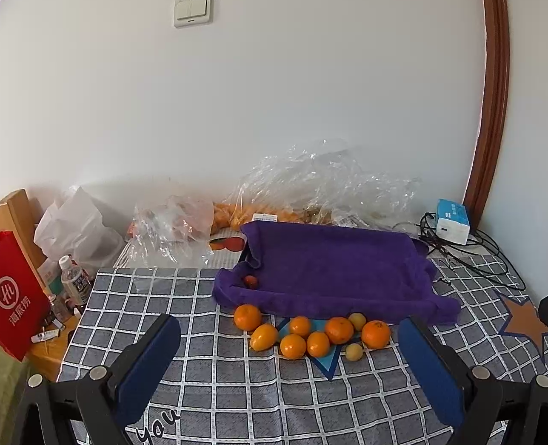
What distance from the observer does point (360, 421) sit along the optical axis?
0.224 m

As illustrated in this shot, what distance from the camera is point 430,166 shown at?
0.624 m

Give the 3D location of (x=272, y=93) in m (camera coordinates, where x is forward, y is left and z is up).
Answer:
(0.542, 0.006, 0.292)

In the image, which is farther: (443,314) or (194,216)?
(194,216)

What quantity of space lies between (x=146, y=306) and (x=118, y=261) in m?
0.172

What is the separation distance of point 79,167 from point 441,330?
3.029 ft

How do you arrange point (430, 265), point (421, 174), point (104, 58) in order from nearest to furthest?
point (430, 265)
point (104, 58)
point (421, 174)

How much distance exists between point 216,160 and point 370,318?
47.9 cm

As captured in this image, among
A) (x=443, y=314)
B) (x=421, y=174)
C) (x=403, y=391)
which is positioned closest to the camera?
(x=403, y=391)

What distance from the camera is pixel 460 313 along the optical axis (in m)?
0.345

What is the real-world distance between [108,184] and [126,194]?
0.064 metres

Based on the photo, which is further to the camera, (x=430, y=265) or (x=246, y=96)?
(x=246, y=96)

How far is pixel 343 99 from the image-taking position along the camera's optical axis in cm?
55.0

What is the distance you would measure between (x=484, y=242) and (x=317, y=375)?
24.31 inches

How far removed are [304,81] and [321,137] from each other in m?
0.142

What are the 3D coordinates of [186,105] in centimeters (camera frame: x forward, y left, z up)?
(54.4, 20.4, 27.3)

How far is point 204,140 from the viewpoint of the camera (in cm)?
58.6

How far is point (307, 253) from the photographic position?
50.5 centimetres

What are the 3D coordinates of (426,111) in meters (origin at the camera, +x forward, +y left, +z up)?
(0.555, -0.390, 0.298)

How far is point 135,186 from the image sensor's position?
2.058 feet

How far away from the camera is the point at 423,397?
235 millimetres

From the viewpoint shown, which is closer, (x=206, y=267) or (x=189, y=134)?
(x=206, y=267)

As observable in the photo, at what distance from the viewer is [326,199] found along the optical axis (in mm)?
593
